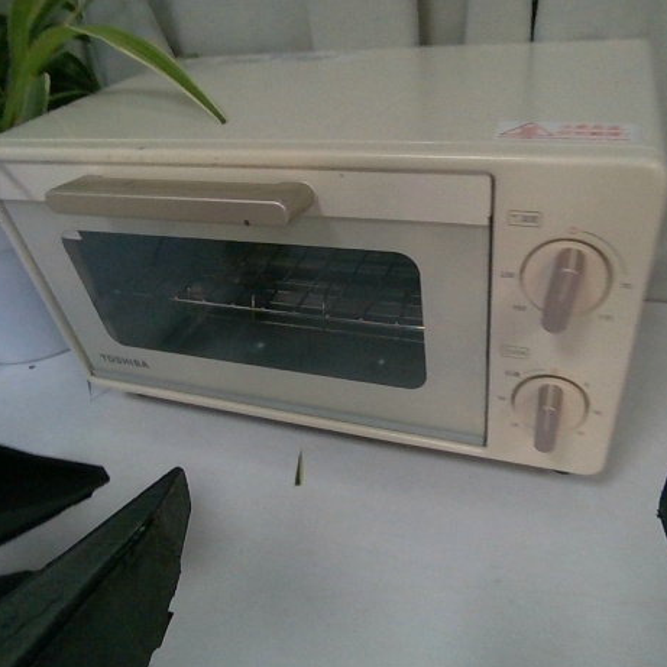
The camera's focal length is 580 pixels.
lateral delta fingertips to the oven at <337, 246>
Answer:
Left: 2.2 centimetres.
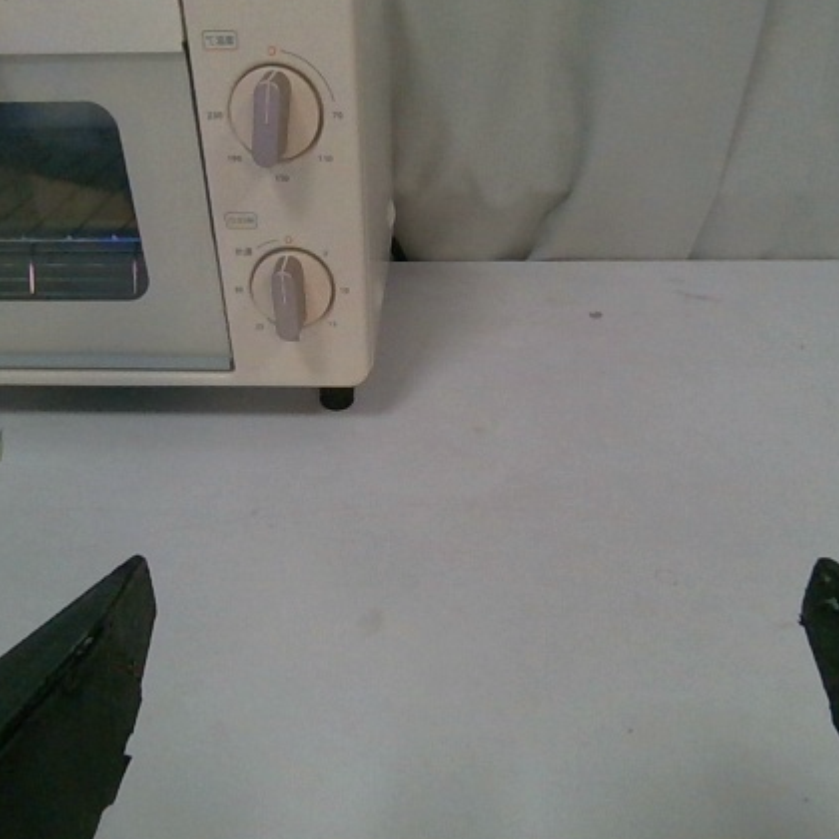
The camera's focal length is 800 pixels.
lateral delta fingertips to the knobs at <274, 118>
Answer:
Left: 5.6 centimetres.
